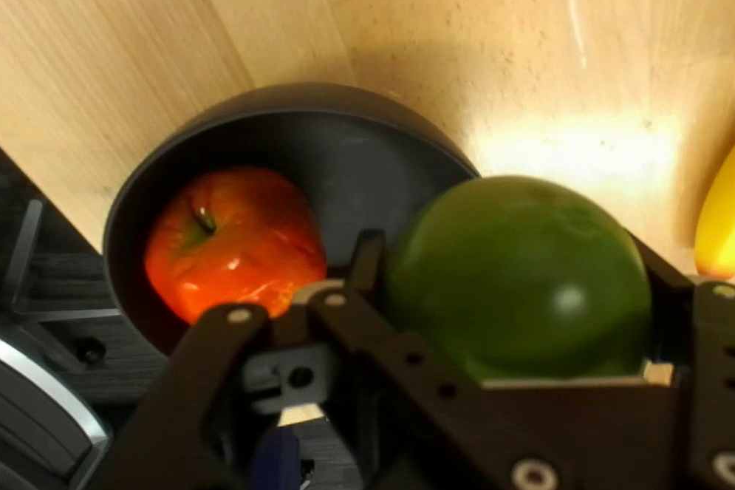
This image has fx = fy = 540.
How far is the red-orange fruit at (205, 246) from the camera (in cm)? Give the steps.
True size: about 7.3 cm
Endpoints: (143, 253), (318, 235)
Apparent size = sqrt((318 - 143)^2 + (253 - 235)^2) = 176 px
Depth = focal length * true size / apparent size = 540 * 7.3 / 176 = 22.4 cm
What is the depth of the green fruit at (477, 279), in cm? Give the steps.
True size: about 6.3 cm
Endpoints: (385, 283), (645, 272)
Apparent size = sqrt((645 - 385)^2 + (283 - 272)^2) = 260 px
Depth = focal length * true size / apparent size = 540 * 6.3 / 260 = 13.1 cm
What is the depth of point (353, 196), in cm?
27.8
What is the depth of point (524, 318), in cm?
11.9
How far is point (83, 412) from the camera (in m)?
1.15
